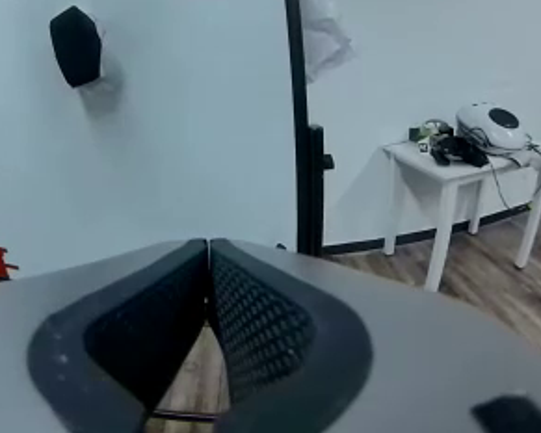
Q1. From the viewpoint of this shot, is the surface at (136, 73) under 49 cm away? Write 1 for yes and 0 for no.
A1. 1

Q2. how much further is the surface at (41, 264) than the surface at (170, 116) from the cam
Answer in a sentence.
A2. The depth of the surface at (41, 264) minus the depth of the surface at (170, 116) comes out to 10.3 cm.

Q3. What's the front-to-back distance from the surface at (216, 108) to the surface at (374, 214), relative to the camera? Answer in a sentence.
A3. The surface at (374, 214) sits deeper in the scene than the surface at (216, 108), by 170.2 cm.

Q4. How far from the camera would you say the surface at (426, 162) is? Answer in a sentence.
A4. In this image, the depth of the surface at (426, 162) is roughly 146.0 cm.

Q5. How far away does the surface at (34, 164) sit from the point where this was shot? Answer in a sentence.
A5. The distance from the camera to the surface at (34, 164) comes out to 38.1 cm.

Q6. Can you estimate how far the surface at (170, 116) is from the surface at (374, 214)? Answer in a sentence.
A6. Measured in 3D, the distance from the surface at (374, 214) to the surface at (170, 116) is 192.7 cm.

